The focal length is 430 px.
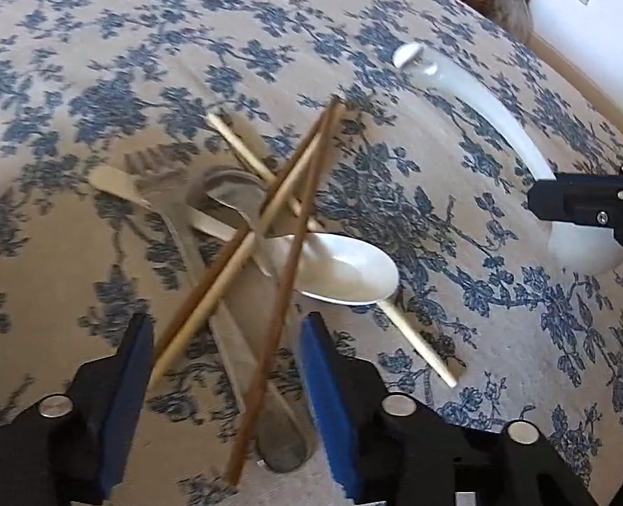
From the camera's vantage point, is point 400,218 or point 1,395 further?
point 400,218

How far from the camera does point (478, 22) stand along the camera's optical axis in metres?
0.408

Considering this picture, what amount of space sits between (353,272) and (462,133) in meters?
0.152

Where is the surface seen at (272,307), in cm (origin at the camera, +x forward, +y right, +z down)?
(18.2, -1.6, 2.3)

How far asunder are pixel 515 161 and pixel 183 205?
22.2 centimetres

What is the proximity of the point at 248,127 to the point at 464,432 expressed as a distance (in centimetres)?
20.9

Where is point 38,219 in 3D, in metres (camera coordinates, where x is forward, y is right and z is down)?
(0.181, -0.134, -0.015)

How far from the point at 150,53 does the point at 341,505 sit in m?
0.302

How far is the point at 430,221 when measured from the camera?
0.227 m

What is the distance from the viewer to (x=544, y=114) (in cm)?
32.0

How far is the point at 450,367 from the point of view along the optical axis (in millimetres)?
182

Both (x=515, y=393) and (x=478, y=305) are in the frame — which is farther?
(x=478, y=305)

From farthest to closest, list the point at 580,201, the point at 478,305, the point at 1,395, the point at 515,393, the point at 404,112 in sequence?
the point at 404,112 → the point at 478,305 → the point at 515,393 → the point at 580,201 → the point at 1,395

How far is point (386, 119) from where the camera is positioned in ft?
0.880

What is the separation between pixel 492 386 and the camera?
0.591ft

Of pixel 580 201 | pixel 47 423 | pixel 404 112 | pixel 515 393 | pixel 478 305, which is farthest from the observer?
pixel 404 112

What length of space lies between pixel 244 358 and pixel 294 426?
1.33 inches

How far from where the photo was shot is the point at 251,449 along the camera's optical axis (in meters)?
0.148

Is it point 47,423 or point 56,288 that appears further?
point 56,288

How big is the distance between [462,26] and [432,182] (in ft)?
0.852

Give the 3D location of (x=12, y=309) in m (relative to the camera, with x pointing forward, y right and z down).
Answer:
(0.154, -0.129, 0.028)

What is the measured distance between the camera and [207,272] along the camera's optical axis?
0.584 feet

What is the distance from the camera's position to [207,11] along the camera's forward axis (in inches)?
12.54
